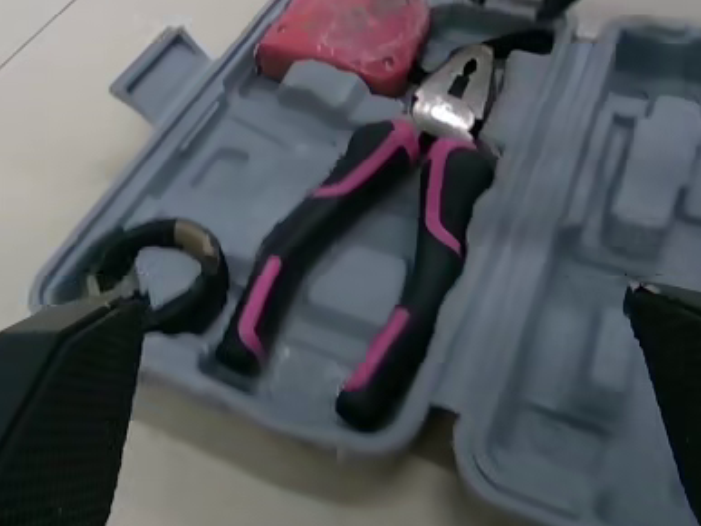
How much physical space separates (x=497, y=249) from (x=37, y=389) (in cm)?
15.4

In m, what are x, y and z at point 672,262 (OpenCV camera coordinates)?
(0.097, 0.000, 0.214)

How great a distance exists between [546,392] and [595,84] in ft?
0.38

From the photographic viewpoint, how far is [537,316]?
0.19 m

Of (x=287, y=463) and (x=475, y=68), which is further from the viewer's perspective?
(x=475, y=68)

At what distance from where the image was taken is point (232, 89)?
27.0 cm

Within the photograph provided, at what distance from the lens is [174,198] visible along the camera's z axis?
240 mm

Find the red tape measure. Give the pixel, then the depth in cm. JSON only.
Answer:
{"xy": [343, 20], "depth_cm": 27.6}

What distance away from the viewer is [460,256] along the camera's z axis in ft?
0.68

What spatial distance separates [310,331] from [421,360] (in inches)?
1.40

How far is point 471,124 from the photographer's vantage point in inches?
9.53

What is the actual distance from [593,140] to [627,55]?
0.176 feet

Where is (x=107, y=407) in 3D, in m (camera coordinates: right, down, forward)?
(-0.029, 0.017, 0.085)

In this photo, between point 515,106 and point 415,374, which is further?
point 515,106

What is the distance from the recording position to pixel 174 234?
222 mm

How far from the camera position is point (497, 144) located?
0.23 m

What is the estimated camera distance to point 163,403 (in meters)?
0.20
